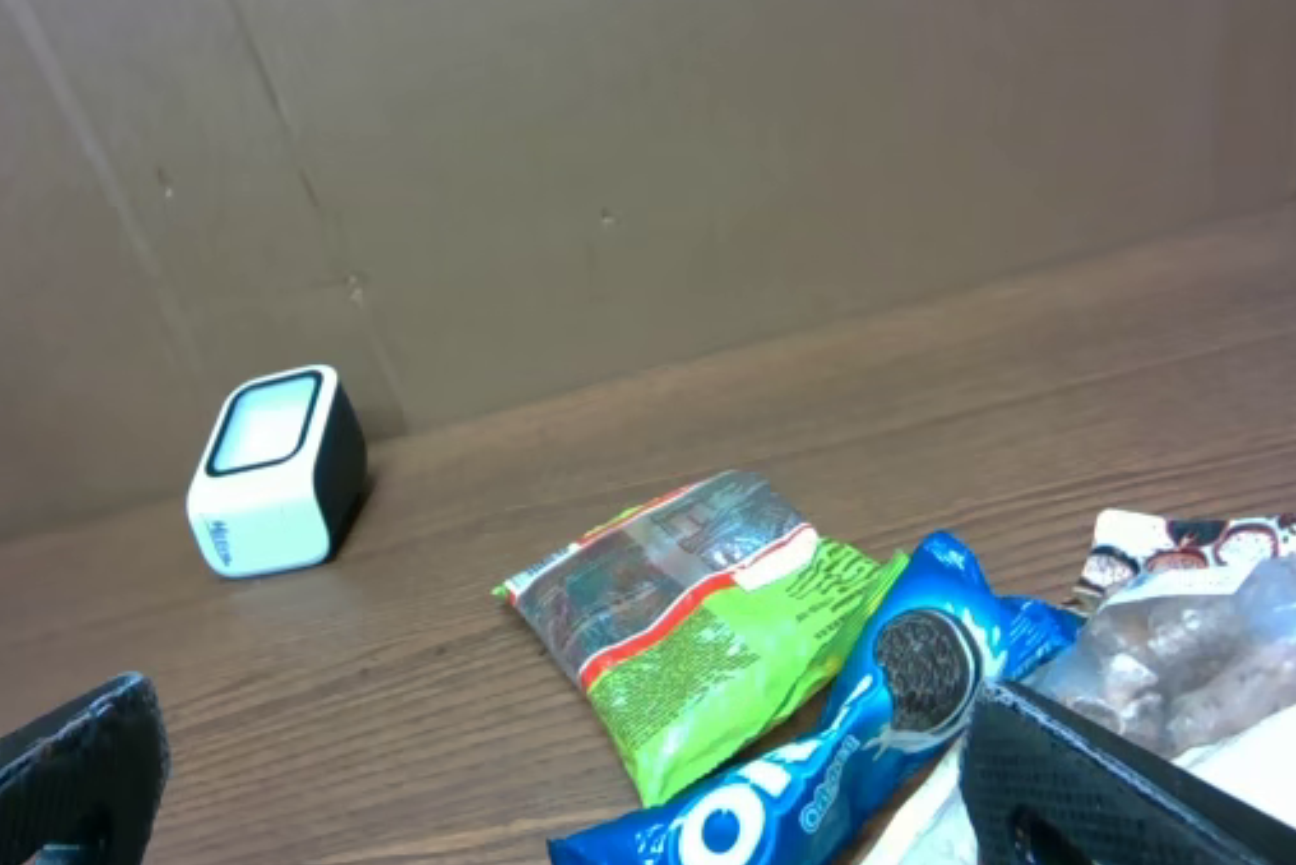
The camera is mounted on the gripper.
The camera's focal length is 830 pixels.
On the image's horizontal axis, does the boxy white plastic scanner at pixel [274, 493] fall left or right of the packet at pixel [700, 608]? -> Left.
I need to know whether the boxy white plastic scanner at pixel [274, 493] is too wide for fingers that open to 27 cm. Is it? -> No.
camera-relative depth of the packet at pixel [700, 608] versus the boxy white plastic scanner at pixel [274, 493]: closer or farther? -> Closer.
